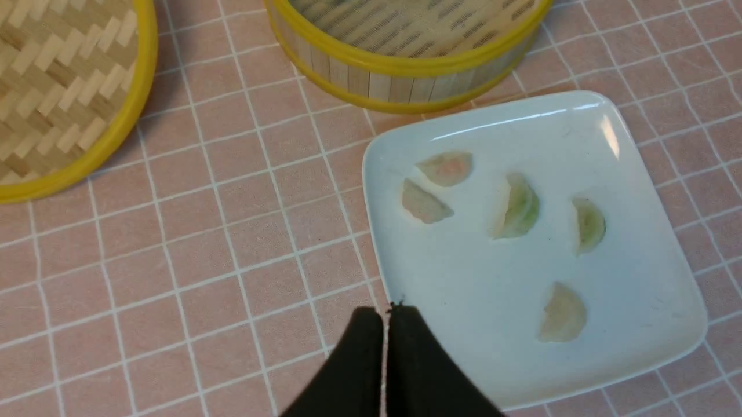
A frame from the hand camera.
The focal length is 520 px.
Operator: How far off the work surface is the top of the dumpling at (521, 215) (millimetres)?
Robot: 23 mm
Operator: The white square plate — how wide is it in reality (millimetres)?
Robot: 238 mm
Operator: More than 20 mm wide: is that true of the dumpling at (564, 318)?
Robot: yes
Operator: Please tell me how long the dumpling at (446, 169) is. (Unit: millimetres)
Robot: 42 mm
